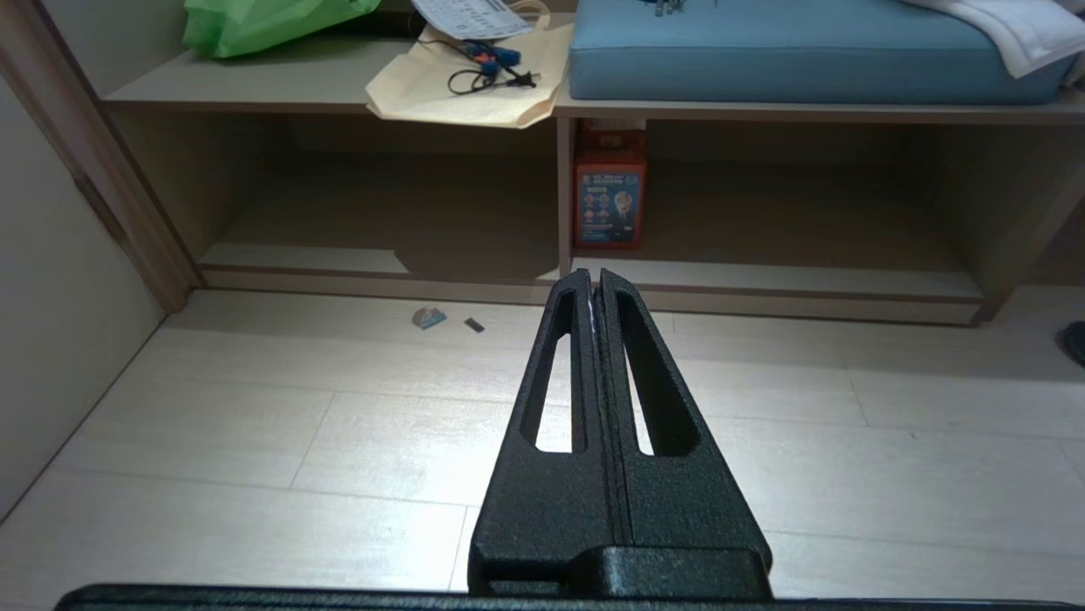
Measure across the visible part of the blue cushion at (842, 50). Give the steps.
Physical size ~ 59.8 cm
Endpoints: (571, 48), (998, 52)
Size in the image = sqrt((998 - 571)**2 + (52 - 48)**2) = 427 px
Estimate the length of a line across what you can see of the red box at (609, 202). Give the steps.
Physical size ~ 23.1 cm
Endpoints: (608, 248), (611, 131)
Size in the image = sqrt((611 - 608)**2 + (248 - 131)**2) = 117 px
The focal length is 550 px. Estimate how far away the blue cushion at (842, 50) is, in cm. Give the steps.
Depth = focal length * physical size / size in the image = 550 * 59.8 / 427 = 77.0 cm
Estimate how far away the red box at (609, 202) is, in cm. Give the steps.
Depth = focal length * physical size / size in the image = 550 * 23.1 / 117 = 108.6 cm
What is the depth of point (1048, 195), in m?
0.889
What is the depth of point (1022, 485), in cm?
82.7
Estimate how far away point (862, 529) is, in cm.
78.6
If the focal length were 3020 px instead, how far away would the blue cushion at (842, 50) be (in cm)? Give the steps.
Depth = focal length * physical size / size in the image = 3020 * 59.8 / 427 = 422.9 cm
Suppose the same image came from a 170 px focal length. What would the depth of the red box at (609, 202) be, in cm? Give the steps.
Depth = focal length * physical size / size in the image = 170 * 23.1 / 117 = 33.6 cm
